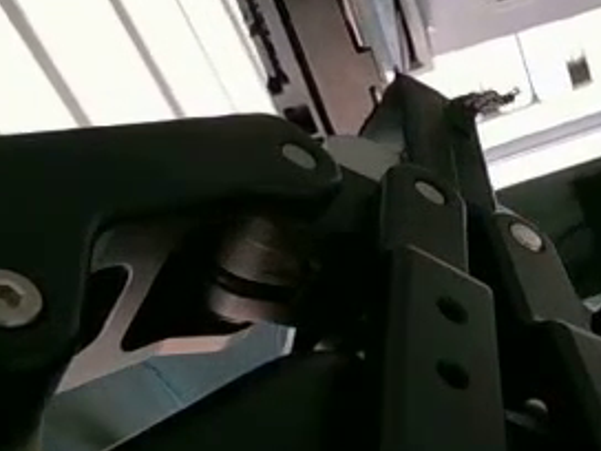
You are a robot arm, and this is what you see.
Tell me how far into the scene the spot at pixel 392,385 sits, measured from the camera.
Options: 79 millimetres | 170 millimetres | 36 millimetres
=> 79 millimetres
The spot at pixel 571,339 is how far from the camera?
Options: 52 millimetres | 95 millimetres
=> 95 millimetres
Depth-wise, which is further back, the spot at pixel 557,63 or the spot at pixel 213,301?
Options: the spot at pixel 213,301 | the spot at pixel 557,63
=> the spot at pixel 557,63
